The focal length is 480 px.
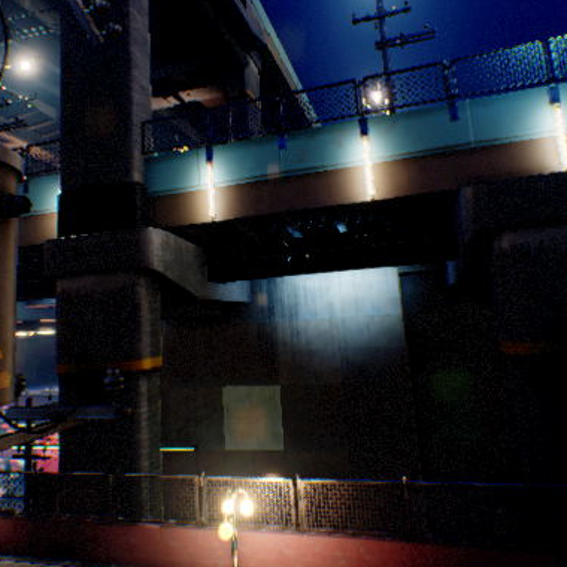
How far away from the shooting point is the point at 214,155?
15.4m

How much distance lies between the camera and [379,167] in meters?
14.1

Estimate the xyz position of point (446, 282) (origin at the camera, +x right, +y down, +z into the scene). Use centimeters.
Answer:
(754, -15, 2237)

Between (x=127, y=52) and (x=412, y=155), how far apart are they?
1034 cm

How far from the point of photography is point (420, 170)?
1375 centimetres

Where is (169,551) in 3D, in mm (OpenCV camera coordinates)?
(-2894, 6699, 12606)

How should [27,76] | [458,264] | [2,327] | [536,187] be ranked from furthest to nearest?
[27,76] > [458,264] > [536,187] > [2,327]

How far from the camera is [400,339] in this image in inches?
875

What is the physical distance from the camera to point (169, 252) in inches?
634

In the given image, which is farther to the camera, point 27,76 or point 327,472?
point 27,76

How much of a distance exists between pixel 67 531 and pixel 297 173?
474 inches

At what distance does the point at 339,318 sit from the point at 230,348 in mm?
5713

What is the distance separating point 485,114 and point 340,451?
51.9ft

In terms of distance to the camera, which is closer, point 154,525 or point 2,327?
point 2,327

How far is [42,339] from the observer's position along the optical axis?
217ft

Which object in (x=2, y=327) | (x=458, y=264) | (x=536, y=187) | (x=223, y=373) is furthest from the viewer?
(x=223, y=373)

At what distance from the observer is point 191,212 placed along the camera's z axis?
15570mm

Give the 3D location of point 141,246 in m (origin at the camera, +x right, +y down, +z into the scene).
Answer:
(-4.56, -1.23, 15.09)

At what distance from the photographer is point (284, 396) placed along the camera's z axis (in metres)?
23.5

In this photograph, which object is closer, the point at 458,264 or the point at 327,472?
the point at 458,264

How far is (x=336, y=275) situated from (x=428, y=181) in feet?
32.5

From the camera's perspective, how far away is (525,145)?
13.1m

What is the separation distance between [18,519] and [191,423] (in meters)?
11.2
